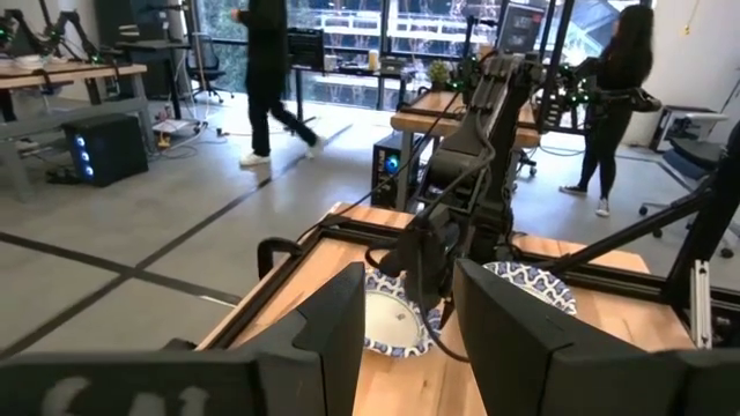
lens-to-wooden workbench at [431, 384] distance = 0.54 m
